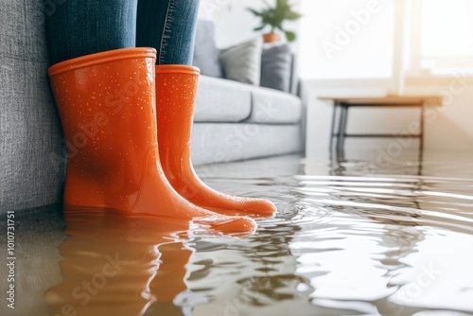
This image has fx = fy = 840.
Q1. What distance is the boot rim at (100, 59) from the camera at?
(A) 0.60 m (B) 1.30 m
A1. B

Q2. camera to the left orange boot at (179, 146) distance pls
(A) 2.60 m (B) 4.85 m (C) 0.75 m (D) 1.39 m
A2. D

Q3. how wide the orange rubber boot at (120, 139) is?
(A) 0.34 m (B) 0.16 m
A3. B

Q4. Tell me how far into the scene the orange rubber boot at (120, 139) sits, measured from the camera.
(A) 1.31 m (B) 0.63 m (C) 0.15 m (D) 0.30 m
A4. A

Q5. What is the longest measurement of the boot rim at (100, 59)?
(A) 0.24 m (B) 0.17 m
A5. B

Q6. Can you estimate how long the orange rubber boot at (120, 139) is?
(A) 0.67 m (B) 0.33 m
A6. B

